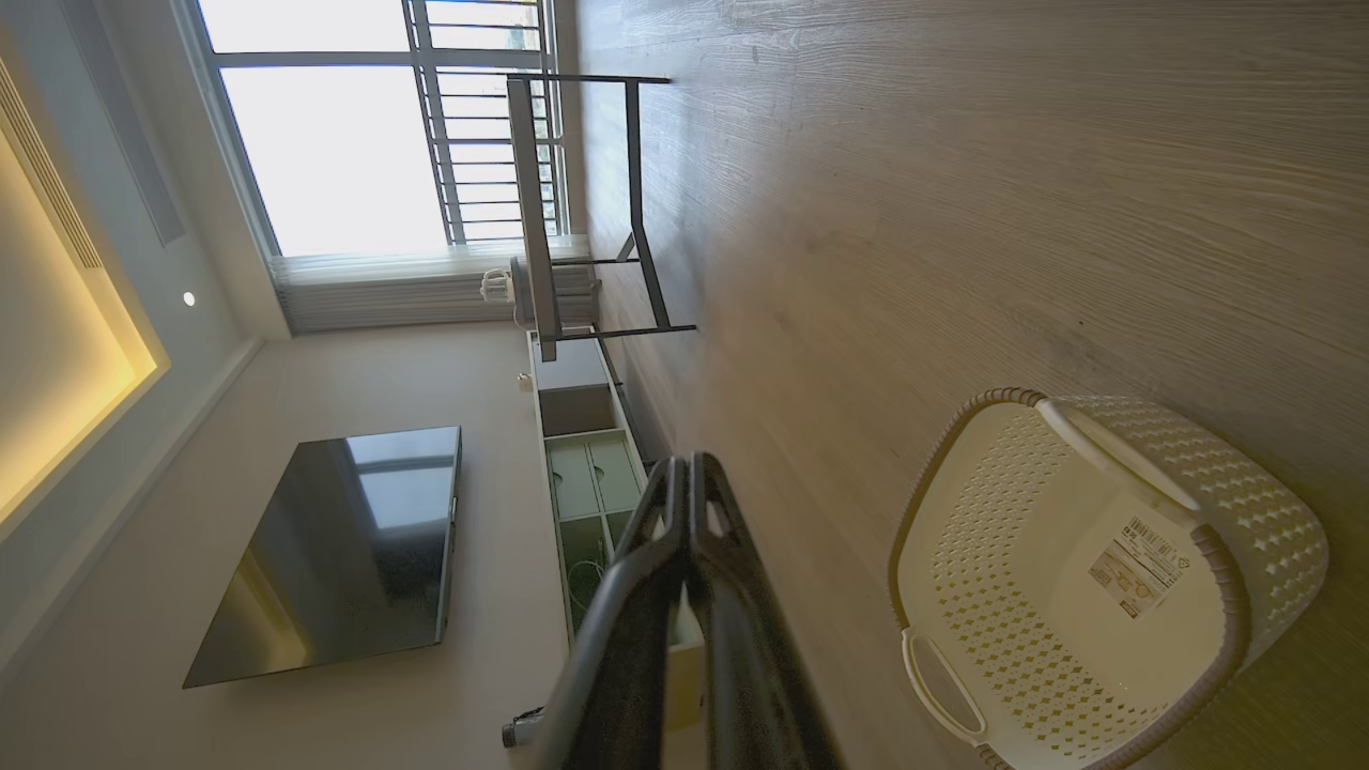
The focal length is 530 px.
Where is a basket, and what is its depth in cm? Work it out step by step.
Pixel: (1109, 557)
Opposite edges: (943, 725), (1203, 428)
Span in the image = sqrt((1203 - 943)^2 + (725 - 428)^2) = 395 px
Actual span ≈ 31.8 cm
Distance from the camera = focal length * actual span / span in the image = 530 * 31.8 / 395 = 42.7 cm
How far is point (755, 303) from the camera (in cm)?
120.2
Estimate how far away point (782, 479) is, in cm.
114.7
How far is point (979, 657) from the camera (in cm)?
48.8
